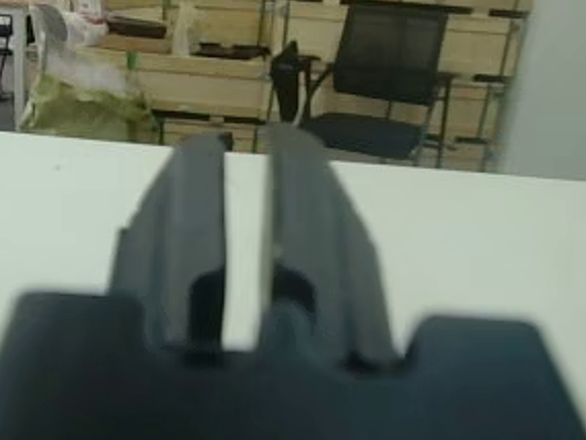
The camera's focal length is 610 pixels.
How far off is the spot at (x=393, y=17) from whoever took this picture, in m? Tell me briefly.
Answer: Looks like 2.38 m.
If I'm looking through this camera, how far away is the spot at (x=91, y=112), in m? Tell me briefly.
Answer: About 2.10 m from the camera.
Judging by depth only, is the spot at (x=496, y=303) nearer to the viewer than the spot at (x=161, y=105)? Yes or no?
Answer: Yes.
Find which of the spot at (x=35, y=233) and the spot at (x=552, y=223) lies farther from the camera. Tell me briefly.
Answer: The spot at (x=552, y=223) sits farther back.
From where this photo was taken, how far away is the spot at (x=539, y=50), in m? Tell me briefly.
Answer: Looks like 2.35 m.
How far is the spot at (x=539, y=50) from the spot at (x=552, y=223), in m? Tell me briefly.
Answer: It's about 2.06 m.
